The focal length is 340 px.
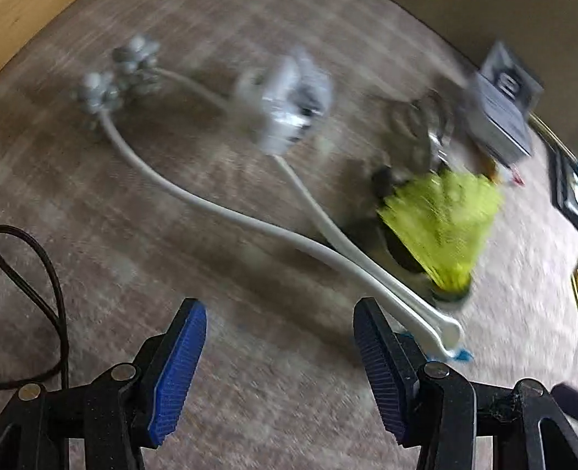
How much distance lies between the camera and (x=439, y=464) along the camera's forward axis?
49mm

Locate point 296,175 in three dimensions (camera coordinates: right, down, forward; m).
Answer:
(0.004, -0.033, 0.186)

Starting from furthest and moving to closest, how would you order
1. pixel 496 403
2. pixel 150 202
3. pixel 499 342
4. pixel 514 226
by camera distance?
pixel 514 226 → pixel 499 342 → pixel 150 202 → pixel 496 403

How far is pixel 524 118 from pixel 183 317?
355 millimetres

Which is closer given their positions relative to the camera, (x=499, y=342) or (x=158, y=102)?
(x=158, y=102)

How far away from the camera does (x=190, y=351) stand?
0.326 feet

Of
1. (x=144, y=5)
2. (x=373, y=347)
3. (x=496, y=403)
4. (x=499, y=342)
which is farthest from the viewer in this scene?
(x=499, y=342)

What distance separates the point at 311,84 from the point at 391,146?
9.2 centimetres

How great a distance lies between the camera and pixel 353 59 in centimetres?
22.5

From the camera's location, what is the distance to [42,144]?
143mm

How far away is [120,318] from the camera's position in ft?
0.46

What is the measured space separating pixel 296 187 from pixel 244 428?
0.425ft

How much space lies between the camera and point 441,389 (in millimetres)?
70

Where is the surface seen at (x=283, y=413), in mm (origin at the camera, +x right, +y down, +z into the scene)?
(-2, 90, 154)

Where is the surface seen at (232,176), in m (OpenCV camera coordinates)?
(-0.030, -0.030, 0.174)

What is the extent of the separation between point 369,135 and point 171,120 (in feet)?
0.41

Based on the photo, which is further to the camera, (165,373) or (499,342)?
(499,342)

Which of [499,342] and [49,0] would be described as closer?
[49,0]

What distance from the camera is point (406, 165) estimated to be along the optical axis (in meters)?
0.21

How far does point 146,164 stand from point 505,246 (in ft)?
0.86

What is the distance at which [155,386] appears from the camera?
0.07 metres

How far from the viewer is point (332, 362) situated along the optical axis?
16.8 cm

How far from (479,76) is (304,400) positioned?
284 mm
